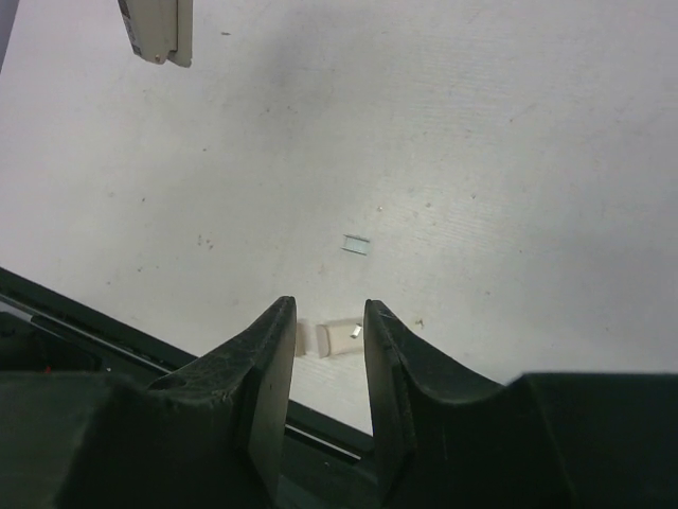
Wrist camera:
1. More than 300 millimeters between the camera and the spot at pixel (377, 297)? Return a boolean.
True
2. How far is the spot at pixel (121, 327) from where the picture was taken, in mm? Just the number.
479
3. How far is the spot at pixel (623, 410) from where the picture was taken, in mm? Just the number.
32
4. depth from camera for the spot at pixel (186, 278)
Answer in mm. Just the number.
447
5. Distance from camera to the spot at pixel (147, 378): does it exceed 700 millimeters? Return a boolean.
False
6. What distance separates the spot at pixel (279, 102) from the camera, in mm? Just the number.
425
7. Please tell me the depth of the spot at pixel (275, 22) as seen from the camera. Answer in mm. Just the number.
436
